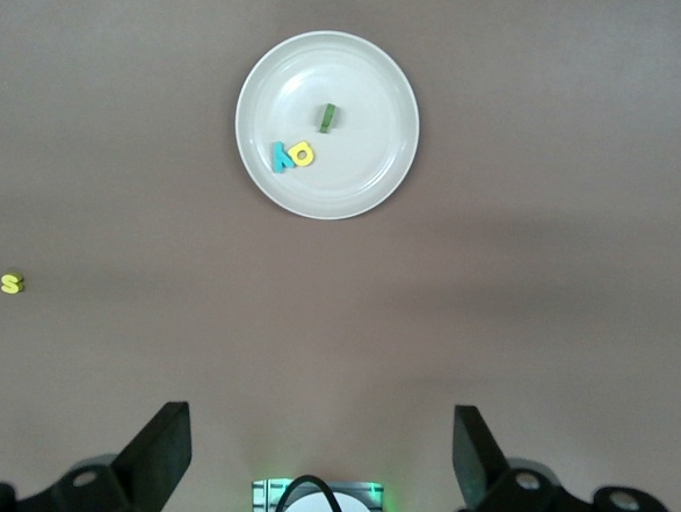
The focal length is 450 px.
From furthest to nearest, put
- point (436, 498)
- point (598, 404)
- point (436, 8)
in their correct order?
1. point (436, 498)
2. point (598, 404)
3. point (436, 8)

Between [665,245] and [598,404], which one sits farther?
[598,404]

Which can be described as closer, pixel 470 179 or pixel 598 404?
pixel 470 179

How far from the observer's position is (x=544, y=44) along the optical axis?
0.48 meters

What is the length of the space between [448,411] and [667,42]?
1.725 feet

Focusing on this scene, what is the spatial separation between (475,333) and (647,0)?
1.399ft

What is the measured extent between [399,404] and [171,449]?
53.2 centimetres

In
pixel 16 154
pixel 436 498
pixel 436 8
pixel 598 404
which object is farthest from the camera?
pixel 436 498

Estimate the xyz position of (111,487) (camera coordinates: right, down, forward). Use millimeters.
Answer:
(-54, 55, 108)

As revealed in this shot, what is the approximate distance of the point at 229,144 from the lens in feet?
1.69

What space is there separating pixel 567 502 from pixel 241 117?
18.18 inches

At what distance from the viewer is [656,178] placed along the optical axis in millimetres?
525

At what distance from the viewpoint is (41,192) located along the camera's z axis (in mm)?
533

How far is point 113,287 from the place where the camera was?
0.57 m

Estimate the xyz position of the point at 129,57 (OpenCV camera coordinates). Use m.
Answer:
(-0.227, -0.214, 0.485)

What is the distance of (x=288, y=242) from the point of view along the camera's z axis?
1.815ft

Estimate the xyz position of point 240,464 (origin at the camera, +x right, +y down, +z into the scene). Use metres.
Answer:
(-0.146, 0.307, 0.665)

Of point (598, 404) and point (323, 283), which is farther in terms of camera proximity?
point (598, 404)

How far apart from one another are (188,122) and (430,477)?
596mm

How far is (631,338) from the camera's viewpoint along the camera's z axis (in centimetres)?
59.4

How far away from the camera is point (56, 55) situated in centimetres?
48.4

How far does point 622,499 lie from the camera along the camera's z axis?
3.68 inches

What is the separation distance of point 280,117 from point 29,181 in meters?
0.30
